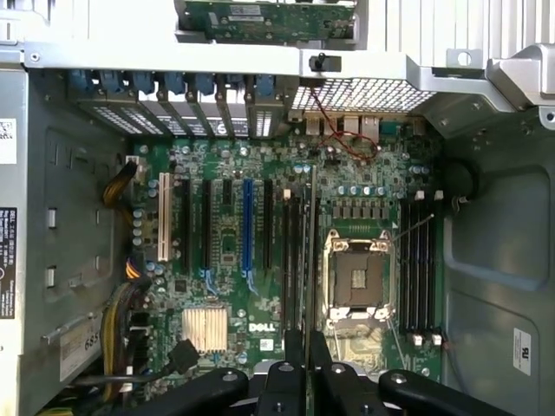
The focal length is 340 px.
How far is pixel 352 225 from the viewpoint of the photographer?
0.358 m

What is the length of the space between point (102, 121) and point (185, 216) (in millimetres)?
111

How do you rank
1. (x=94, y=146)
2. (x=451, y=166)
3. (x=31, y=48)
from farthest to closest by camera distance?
(x=451, y=166), (x=94, y=146), (x=31, y=48)

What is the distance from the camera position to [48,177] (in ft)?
0.707

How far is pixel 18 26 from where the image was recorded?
22.4cm

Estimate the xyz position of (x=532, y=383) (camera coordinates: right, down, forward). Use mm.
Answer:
(185, 124, 245)

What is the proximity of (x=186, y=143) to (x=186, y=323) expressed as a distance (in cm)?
18.1

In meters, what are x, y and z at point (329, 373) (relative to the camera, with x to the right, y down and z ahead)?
(0.016, 0.050, 0.105)

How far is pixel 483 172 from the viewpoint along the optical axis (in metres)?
0.302

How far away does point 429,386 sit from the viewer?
0.096 metres

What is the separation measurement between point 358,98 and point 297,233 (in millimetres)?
143

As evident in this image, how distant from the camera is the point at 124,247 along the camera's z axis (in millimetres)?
334

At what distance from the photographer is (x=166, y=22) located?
1.197 feet

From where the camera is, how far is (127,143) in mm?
342

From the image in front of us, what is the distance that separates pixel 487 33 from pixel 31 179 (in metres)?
0.473

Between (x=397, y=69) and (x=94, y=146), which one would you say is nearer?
(x=397, y=69)

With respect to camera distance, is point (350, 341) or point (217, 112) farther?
point (350, 341)

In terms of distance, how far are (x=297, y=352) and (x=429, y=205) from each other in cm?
28.5

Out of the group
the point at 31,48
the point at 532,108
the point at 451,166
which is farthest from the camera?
the point at 451,166

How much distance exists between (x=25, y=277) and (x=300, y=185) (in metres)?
0.242

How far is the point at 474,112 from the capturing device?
0.820 ft

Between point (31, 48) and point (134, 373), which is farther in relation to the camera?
point (134, 373)

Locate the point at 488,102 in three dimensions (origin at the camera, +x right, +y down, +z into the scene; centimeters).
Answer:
(14.3, -7.4, 22.8)
